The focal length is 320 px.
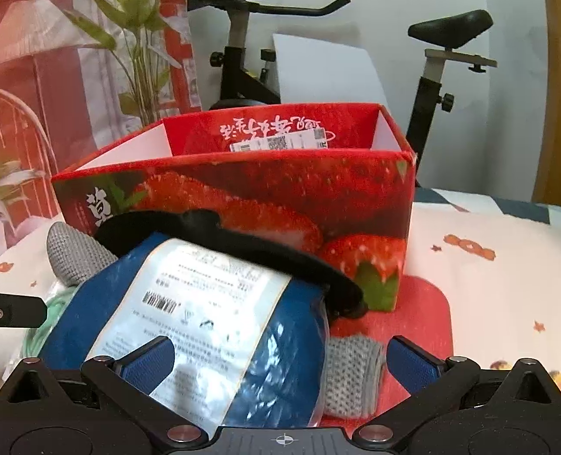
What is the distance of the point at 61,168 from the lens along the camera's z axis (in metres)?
0.52

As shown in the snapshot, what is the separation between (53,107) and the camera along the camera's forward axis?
473mm

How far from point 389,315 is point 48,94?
64.5cm

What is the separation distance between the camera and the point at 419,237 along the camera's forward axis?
1.086 ft

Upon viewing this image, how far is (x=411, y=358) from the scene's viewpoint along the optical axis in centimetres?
10.2

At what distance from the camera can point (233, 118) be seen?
41.5 cm

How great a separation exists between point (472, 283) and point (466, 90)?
39.50 inches

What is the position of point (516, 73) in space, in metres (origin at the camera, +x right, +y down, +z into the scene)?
(0.627, -0.438, 0.630)

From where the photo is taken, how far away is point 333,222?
0.21m

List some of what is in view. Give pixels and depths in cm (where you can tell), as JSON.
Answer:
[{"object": "exercise bike", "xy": [233, 62], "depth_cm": 91.7}, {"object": "red strawberry-print box", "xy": [252, 188], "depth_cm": 21.2}, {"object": "grey mesh cloth", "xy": [73, 249]}, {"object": "white label", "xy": [209, 314], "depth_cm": 17.4}]

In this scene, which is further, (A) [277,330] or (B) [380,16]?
(B) [380,16]

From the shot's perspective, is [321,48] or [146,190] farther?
[321,48]

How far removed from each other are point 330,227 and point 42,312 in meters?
0.20

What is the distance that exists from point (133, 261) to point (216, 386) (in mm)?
103

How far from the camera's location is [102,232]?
0.24 metres

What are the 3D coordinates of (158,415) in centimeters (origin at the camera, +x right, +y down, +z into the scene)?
(-2.6, 4.0, 5.7)

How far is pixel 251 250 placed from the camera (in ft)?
0.69

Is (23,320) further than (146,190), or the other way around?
(146,190)
